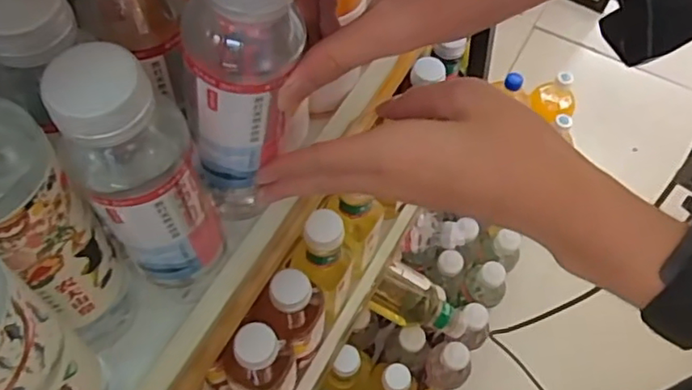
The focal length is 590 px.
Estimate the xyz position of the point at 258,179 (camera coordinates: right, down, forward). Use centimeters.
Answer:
(-5.2, -0.9, 34.6)

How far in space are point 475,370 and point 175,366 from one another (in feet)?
2.40

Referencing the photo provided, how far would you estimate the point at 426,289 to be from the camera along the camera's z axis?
859mm

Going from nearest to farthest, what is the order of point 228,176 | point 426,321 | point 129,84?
point 129,84 < point 228,176 < point 426,321

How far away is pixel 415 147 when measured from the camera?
0.941ft

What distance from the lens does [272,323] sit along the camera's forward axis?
0.56 meters

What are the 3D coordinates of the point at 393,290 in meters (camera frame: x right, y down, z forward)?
(0.072, 0.146, 0.898)

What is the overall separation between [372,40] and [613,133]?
1250 mm

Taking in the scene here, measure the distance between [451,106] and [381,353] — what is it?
77.9cm

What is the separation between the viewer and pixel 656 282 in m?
0.26

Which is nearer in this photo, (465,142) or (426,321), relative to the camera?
(465,142)

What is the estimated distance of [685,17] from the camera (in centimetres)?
28.3

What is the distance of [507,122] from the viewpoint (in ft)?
0.93

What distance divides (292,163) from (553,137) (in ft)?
0.45

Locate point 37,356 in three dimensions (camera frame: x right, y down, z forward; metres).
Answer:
(-0.128, 0.067, 0.245)

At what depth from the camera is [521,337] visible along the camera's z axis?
3.068 ft

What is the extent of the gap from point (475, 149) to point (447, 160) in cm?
1.4

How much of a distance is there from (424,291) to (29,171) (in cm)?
67.4

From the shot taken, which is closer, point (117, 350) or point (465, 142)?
point (465, 142)

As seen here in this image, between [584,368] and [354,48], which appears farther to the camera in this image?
[584,368]

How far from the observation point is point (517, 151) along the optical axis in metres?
0.28

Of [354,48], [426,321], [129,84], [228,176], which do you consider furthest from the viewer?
[426,321]

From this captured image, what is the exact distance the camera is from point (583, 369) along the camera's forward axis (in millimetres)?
923
